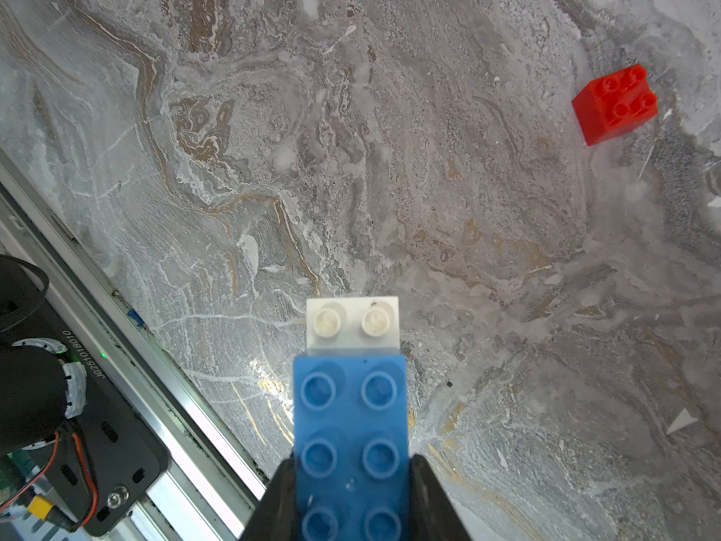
How far left or right should I steer the arm to line up with the small red four-stud plastic brick seen at <616, 103>? Use m. Round it. Return JSON. Positive means right. Answer: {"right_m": 0.16}
How far into the scene is the small red four-stud plastic brick seen at <616, 103>, counting from the camera? Use m. Round it. Return JSON. Answer: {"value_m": 0.20}
What vertical correction in the tool frame aligns the tool tip with the small red four-stud plastic brick seen at <616, 103>? Use m. Round it. Return JSON. Use signs: + is down. Answer: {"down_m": -0.09}
Should the gripper go up or down in the onboard camera view so it's aimed squarely at the light blue studded plastic brick seen at <352, 446>? Return JSON. Answer: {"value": "up"}
